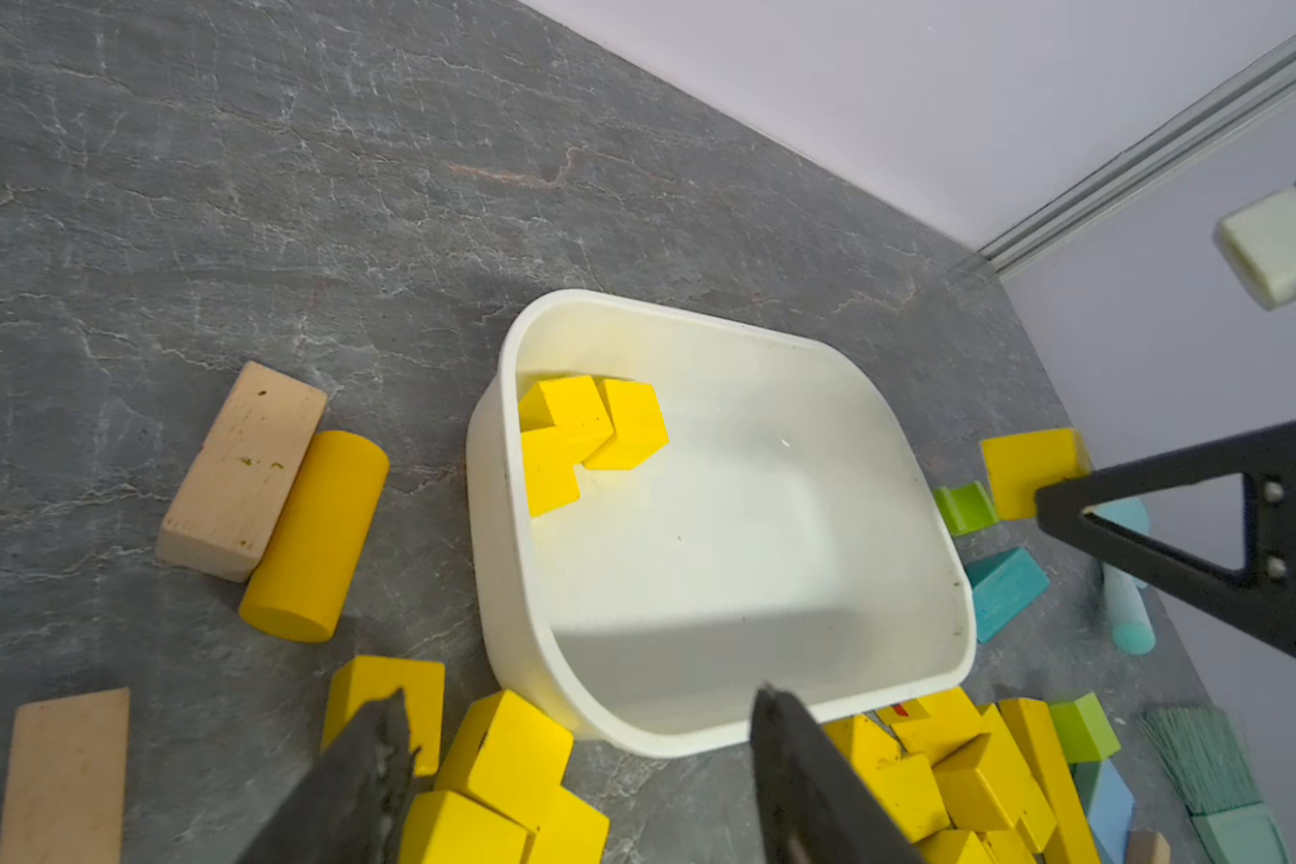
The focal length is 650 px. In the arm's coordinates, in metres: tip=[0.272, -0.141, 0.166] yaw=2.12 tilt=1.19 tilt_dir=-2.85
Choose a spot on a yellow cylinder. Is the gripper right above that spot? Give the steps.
Yellow cylinder: pixel (301, 577)
Spot straight below the gripper: (300, 817)
Offset right in the picture ≈ -0.019 m
Offset up in the picture ≈ 0.056 m
Picture right, in the arm's axes = (cos(yaw), sin(yaw)) = (cos(2.12), sin(2.12)) = (-0.522, 0.853)
Picture up, in the arm's axes = (-sin(yaw), cos(yaw)) = (-0.853, -0.522)
Move = offset right × picture right + offset up × picture up = -0.019 × (-0.522, 0.853) + 0.056 × (-0.853, -0.522) = (-0.038, -0.045) m
New position = tip + move = (0.272, -0.141) + (-0.038, -0.045) = (0.234, -0.186) m
Length of the move = √((-0.038)² + (-0.045)²) = 0.059 m
Lined up (within 0.02 m)? 0.059 ≥ 0.02, so no
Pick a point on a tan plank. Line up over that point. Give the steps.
Tan plank: pixel (224, 512)
Spot straight below the gripper: (300, 817)
Offset right in the picture ≈ -0.046 m
Offset up in the picture ≈ 0.070 m
Picture right, in the arm's axes = (cos(yaw), sin(yaw)) = (cos(2.12), sin(2.12)) = (-0.522, 0.853)
Picture up, in the arm's axes = (-sin(yaw), cos(yaw)) = (-0.853, -0.522)
Move = offset right × picture right + offset up × picture up = -0.046 × (-0.522, 0.853) + 0.070 × (-0.853, -0.522) = (-0.036, -0.076) m
New position = tip + move = (0.272, -0.141) + (-0.036, -0.076) = (0.236, -0.217) m
Length of the move = √((-0.036)² + (-0.076)²) = 0.084 m
Lined up to begin with (within 0.02 m)? 0.084 ≥ 0.02, so no
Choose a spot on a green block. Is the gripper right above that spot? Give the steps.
Green block: pixel (967, 508)
Spot straight below the gripper: (300, 817)
Offset right in the picture ≈ 0.390 m
Offset up in the picture ≈ 0.175 m
Picture right, in the arm's axes = (cos(yaw), sin(yaw)) = (cos(2.12), sin(2.12)) = (-0.522, 0.853)
Picture up, in the arm's axes = (-sin(yaw), cos(yaw)) = (-0.853, -0.522)
Move = offset right × picture right + offset up × picture up = 0.390 × (-0.522, 0.853) + 0.175 × (-0.853, -0.522) = (-0.353, 0.241) m
New position = tip + move = (0.272, -0.141) + (-0.353, 0.241) = (-0.081, 0.100) m
Length of the move = √((-0.353)² + 0.241²) = 0.427 m
Lined up (within 0.02 m)? 0.427 ≥ 0.02, so no
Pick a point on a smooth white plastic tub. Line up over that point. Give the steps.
Smooth white plastic tub: pixel (735, 564)
Spot straight below the gripper: (300, 817)
Offset right in the picture ≈ 0.191 m
Offset up in the picture ≈ 0.108 m
Picture right, in the arm's axes = (cos(yaw), sin(yaw)) = (cos(2.12), sin(2.12)) = (-0.522, 0.853)
Picture up, in the arm's axes = (-sin(yaw), cos(yaw)) = (-0.853, -0.522)
Move = offset right × picture right + offset up × picture up = 0.191 × (-0.522, 0.853) + 0.108 × (-0.853, -0.522) = (-0.192, 0.107) m
New position = tip + move = (0.272, -0.141) + (-0.192, 0.107) = (0.080, -0.034) m
Length of the move = √((-0.192)² + 0.107²) = 0.220 m
Lined up to begin with (within 0.02 m)? 0.220 ≥ 0.02, so no
